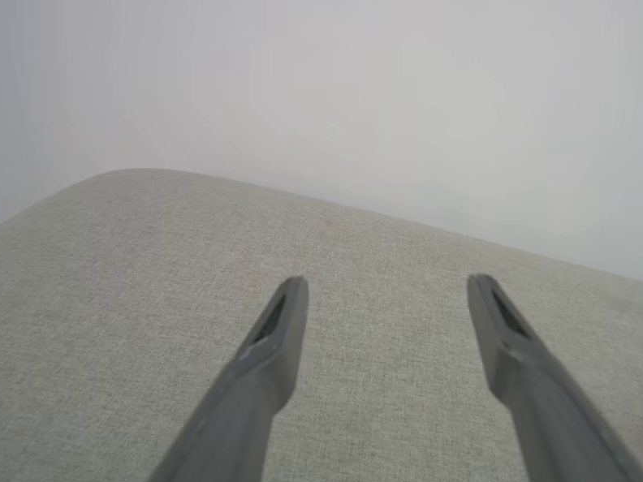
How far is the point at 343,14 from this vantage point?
0.50 metres

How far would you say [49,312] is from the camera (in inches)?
10.89

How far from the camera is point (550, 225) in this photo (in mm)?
595

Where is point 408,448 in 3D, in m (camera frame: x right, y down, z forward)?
(0.046, 0.111, 0.213)

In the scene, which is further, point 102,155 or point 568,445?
point 102,155

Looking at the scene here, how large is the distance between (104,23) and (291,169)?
303 millimetres

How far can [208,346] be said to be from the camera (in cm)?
25.9

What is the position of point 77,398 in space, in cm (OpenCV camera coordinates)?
(-12.2, 8.0, 22.5)

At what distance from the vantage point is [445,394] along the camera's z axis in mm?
241

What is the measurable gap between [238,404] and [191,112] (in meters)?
0.59

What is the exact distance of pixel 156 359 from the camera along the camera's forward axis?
24.8 centimetres

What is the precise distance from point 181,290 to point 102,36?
45.2 centimetres

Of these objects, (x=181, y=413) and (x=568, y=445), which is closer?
(x=568, y=445)

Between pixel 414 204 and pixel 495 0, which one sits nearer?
pixel 495 0

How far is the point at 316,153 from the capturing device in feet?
1.97

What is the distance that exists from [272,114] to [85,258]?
33.7 cm

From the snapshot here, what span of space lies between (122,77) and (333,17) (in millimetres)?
306

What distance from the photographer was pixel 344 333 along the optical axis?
277mm

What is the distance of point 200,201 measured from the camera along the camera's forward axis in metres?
0.42

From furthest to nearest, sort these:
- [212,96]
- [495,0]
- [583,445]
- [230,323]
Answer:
1. [212,96]
2. [495,0]
3. [230,323]
4. [583,445]

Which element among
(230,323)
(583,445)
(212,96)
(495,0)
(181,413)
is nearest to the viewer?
(583,445)

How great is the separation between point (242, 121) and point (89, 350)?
0.42m

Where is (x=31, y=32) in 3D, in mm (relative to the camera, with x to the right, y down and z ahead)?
(-389, -283, 580)
